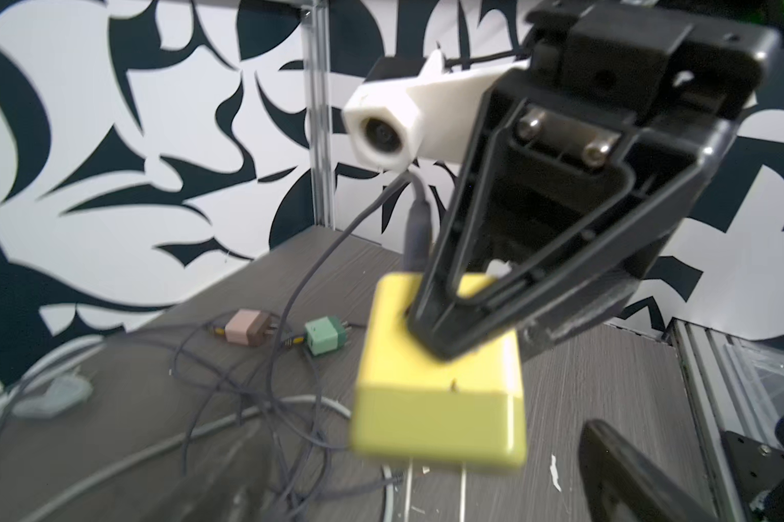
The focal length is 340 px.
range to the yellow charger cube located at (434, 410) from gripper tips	2.9 centimeters
